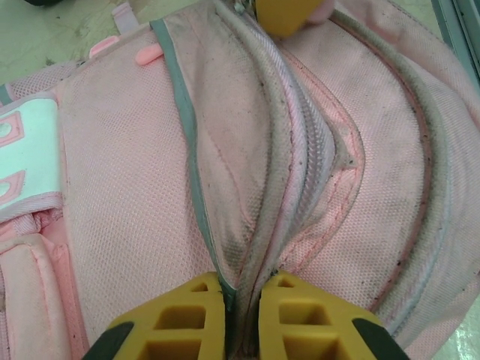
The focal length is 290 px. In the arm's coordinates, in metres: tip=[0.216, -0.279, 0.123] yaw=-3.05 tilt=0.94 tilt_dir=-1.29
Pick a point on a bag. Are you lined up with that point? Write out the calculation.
Bag: pixel (313, 155)
Going straight down, the gripper lands at: (239, 284)
Error right in the image ≈ 0.027 m
Error up in the image ≈ 0.033 m
Image right, in the arm's axes = (cos(yaw), sin(yaw)) = (cos(-3.05), sin(-3.05)) = (-0.996, -0.091)
Image up, in the arm's axes = (-sin(yaw), cos(yaw)) = (0.091, -0.996)
Move = error right * image right + error up * image up = 0.027 * (-0.996, -0.091) + 0.033 * (0.091, -0.996) = (-0.024, -0.035) m
Target = tip + move = (0.216, -0.279) + (-0.024, -0.035) = (0.192, -0.314) m
Distance to move = sqrt((-0.024)^2 + (-0.035)^2) = 0.042 m
Lined up (within 0.02 m)? 0.042 >= 0.02, so no
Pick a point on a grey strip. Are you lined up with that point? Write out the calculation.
Grey strip: pixel (181, 91)
Going straight down, the gripper lands at: (239, 284)
Error right in the image ≈ -0.036 m
Error up in the image ≈ 0.101 m
Image right, in the arm's axes = (cos(yaw), sin(yaw)) = (cos(-3.05), sin(-3.05)) = (-0.996, -0.091)
Image up, in the arm's axes = (-sin(yaw), cos(yaw)) = (0.091, -0.996)
Move = error right * image right + error up * image up = -0.036 * (-0.996, -0.091) + 0.101 * (0.091, -0.996) = (0.045, -0.097) m
Target = tip + move = (0.216, -0.279) + (0.045, -0.097) = (0.261, -0.376) m
Distance to move = sqrt(0.045^2 + (-0.097)^2) = 0.107 m
Lined up (within 0.02 m)? 0.107 >= 0.02, so no
